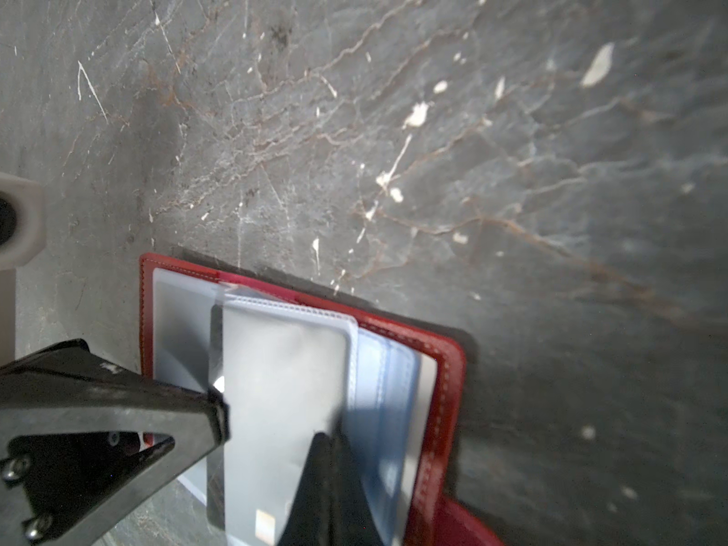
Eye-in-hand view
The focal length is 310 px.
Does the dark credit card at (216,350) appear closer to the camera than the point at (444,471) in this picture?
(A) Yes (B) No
(B) No
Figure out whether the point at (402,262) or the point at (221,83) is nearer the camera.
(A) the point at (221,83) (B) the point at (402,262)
(B) the point at (402,262)
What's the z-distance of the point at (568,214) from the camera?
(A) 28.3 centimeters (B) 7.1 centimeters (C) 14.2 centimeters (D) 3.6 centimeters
(B) 7.1 centimeters
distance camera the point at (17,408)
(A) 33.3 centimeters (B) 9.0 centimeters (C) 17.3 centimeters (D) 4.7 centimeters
(B) 9.0 centimeters
